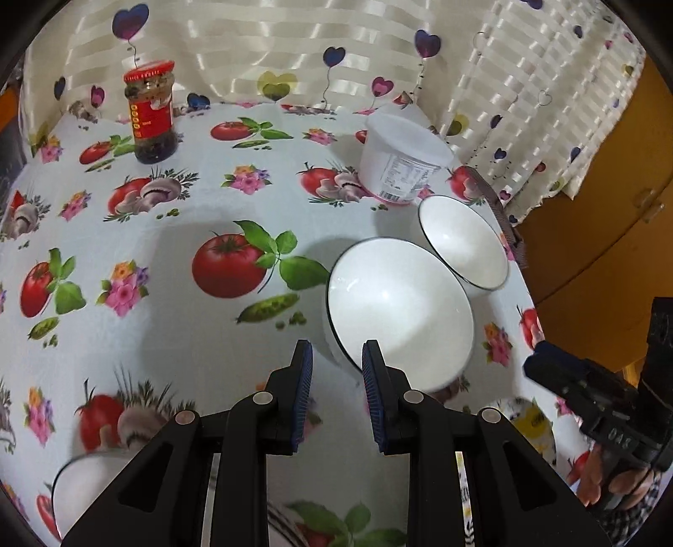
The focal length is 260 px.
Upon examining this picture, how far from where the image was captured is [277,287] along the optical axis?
219 mm

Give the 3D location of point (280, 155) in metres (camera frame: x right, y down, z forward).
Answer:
(-0.074, -0.174, 0.318)

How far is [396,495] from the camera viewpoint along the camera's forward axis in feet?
0.495

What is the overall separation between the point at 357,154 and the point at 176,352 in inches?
14.24

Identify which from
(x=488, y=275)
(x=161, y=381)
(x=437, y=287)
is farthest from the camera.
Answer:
(x=488, y=275)

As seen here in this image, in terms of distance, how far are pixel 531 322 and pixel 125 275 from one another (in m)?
0.492

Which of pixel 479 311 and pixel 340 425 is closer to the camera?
pixel 340 425

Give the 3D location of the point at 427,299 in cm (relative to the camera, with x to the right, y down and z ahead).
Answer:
(8.0, 1.5, 21.5)

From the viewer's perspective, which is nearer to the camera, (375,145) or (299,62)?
(375,145)

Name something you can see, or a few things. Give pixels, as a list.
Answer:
- white plate (80, 484)

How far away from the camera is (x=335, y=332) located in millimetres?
144

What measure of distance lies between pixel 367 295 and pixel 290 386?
147 millimetres

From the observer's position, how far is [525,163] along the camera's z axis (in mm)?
591

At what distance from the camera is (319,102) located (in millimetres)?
419

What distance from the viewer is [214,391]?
0.531 ft

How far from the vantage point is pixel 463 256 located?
282 mm

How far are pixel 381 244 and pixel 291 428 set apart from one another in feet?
0.497

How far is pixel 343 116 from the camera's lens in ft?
1.446
